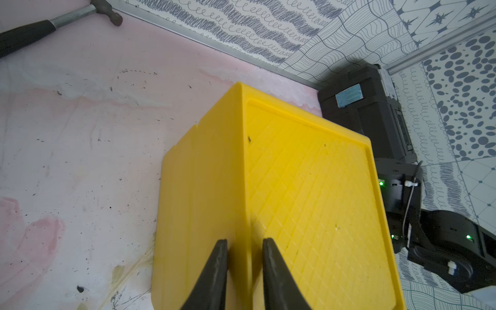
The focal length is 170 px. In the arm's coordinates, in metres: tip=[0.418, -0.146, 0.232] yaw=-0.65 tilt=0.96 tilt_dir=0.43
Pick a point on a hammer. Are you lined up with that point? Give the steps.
Hammer: pixel (53, 25)
Where the gripper would land if it went straight down: (245, 250)
Gap right in the picture ≈ -0.181 m
Gap up in the picture ≈ 0.246 m
Picture right, in the arm's axes = (cos(yaw), sin(yaw)) = (cos(-0.65), sin(-0.65)) = (0.796, -0.605)
Picture up, in the arm's axes = (-sin(yaw), cos(yaw)) = (0.605, 0.796)
Move = gap right * picture right + gap up * picture up = -0.181 * (0.796, -0.605) + 0.246 * (0.605, 0.796) = (0.005, 0.305) m
Goal = tip + move = (0.418, -0.146) + (0.005, 0.305) = (0.423, 0.159) m
Length of the move = sqrt(0.005^2 + 0.305^2) = 0.305 m
Lined up (within 0.02 m)? 0.305 >= 0.02, so no
